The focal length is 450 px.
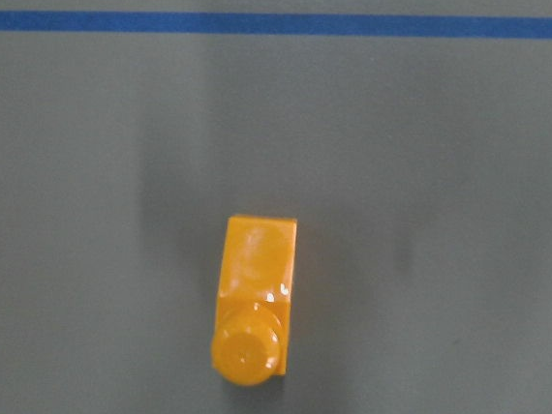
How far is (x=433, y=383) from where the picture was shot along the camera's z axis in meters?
0.223

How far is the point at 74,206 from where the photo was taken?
0.228 m

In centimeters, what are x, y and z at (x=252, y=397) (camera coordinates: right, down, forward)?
(-1.2, 9.6, 22.9)

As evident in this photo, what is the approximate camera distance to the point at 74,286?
23.1 cm

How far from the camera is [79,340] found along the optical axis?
0.762ft

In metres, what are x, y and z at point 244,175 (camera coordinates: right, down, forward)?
(-0.016, -0.016, 0.221)

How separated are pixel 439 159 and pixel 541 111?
0.053 meters

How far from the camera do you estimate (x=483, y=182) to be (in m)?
0.215

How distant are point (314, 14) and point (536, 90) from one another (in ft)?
0.370

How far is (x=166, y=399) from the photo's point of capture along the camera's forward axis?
0.231m

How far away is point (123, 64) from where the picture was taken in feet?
0.728

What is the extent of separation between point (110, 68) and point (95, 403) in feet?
0.561

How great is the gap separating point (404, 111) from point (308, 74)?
0.163ft

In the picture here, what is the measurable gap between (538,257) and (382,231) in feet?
0.252

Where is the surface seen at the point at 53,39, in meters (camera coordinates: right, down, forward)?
(-0.111, -0.084, 0.223)

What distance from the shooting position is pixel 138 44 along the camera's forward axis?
22.1 centimetres

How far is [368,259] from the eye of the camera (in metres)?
0.220

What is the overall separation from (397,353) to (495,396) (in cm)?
5.3
